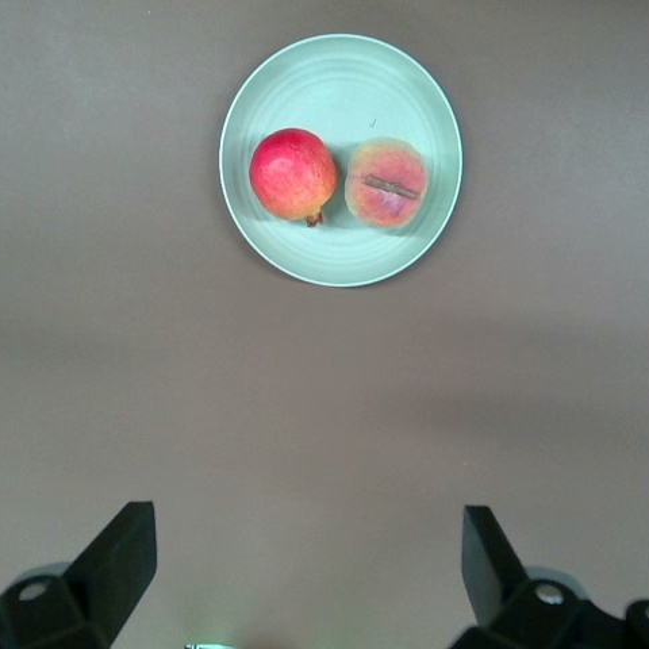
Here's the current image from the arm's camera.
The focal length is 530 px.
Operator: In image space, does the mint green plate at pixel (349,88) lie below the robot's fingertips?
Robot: no
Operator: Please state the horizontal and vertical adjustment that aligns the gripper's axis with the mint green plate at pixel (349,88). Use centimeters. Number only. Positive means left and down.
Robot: -1.5, -24.3
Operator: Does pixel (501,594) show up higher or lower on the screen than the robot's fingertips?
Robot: lower
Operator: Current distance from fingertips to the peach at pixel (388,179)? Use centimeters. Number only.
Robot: 34.7
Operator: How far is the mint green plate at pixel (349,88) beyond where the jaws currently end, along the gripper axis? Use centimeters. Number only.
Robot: 35.4
